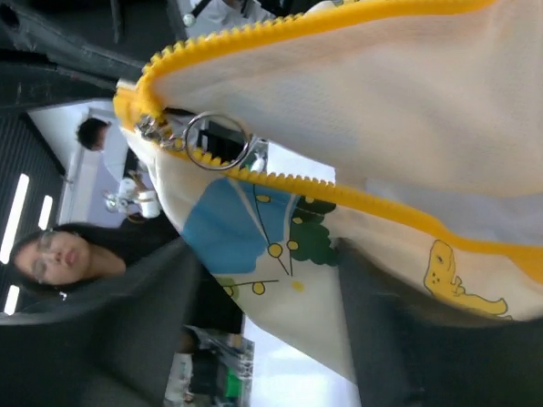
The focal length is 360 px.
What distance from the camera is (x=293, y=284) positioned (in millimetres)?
133

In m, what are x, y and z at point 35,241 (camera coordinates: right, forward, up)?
(-0.577, 0.877, -0.093)

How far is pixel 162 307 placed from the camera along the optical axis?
0.112 m

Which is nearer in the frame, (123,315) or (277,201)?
(123,315)

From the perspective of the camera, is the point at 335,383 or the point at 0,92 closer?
the point at 0,92

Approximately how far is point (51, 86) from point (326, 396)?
44.1 centimetres

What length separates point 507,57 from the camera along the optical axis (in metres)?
0.118

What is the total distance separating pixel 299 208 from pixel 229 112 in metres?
0.041

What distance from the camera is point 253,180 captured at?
12.5cm

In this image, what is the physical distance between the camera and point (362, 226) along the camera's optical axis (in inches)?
5.28

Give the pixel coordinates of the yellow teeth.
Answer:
(362, 198)

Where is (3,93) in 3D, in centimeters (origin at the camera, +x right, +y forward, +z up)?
(-12.3, 16.4, 5.0)

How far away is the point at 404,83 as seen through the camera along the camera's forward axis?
11.4 cm

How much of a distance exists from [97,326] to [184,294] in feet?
0.209

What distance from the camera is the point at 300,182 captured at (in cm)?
12.6

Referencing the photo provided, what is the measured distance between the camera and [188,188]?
0.124m

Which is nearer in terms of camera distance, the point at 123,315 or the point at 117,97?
the point at 123,315

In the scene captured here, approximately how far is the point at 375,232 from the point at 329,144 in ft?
0.133
